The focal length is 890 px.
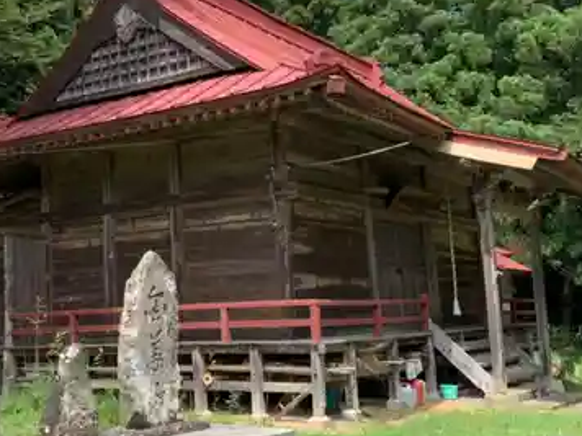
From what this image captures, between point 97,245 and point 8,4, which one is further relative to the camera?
point 8,4

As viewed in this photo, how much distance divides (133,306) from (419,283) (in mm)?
8335

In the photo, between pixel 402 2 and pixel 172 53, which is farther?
pixel 402 2

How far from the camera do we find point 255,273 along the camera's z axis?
1232 centimetres

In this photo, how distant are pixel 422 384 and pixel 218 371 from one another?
3.01 m

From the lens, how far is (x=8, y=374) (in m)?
13.6

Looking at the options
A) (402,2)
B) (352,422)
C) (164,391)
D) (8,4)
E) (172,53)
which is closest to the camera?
(164,391)

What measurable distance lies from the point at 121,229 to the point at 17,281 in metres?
2.13

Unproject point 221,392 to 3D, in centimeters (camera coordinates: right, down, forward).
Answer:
(-98, 243, 1253)

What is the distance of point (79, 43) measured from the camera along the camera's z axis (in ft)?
46.3

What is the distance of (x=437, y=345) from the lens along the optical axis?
13.9m

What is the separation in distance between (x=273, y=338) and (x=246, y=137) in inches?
110

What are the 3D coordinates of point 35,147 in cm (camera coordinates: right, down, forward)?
(-373, -102, 1271)

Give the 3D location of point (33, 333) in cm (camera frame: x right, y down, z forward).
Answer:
(-406, 183, 1388)

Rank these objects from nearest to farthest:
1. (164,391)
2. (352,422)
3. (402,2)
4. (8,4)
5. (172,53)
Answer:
(164,391)
(352,422)
(172,53)
(8,4)
(402,2)

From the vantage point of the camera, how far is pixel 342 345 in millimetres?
11600

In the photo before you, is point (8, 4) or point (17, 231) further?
point (8, 4)

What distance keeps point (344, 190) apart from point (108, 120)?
12.3 feet

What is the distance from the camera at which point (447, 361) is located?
14.8 meters

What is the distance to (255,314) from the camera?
1236 cm

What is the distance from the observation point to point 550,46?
29.6 m

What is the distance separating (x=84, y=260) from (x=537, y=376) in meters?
7.38

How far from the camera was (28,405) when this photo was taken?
11300 millimetres
